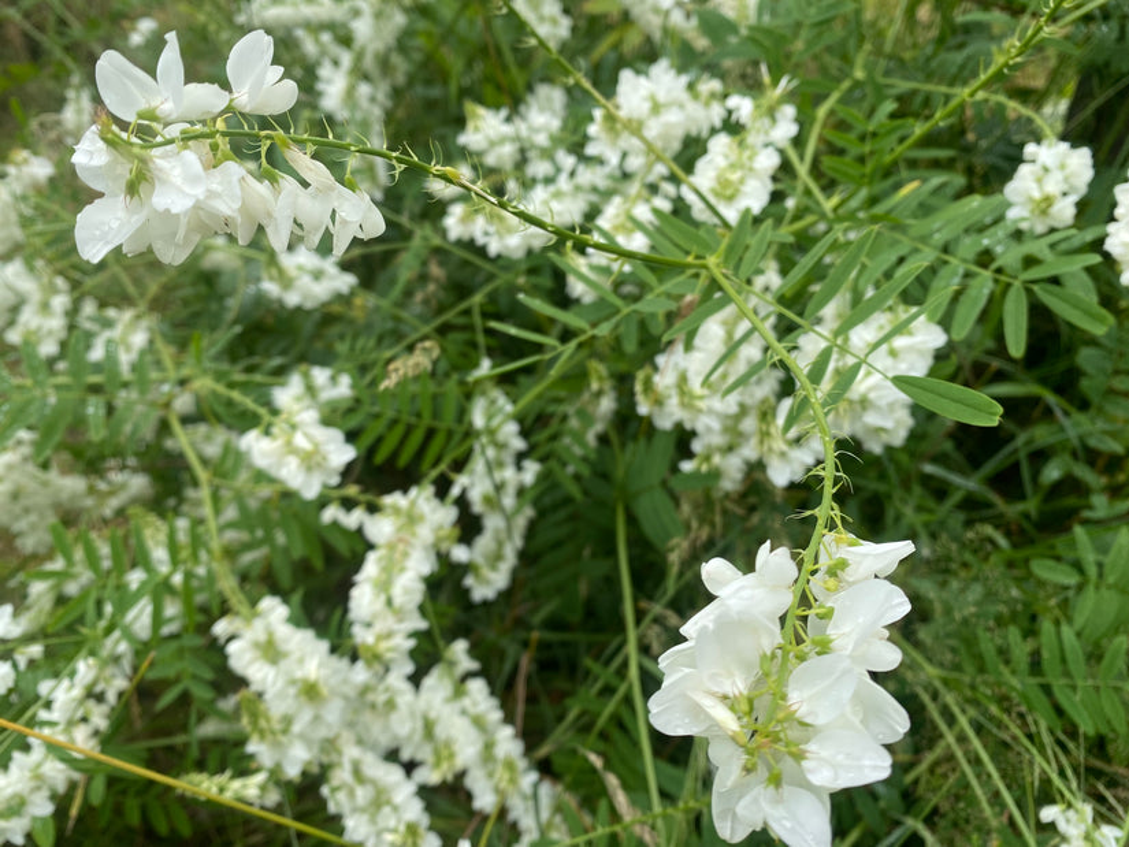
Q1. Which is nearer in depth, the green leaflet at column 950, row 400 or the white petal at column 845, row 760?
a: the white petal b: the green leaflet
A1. a

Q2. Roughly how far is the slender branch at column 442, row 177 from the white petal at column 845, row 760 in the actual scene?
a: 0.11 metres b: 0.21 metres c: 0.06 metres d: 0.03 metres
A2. a

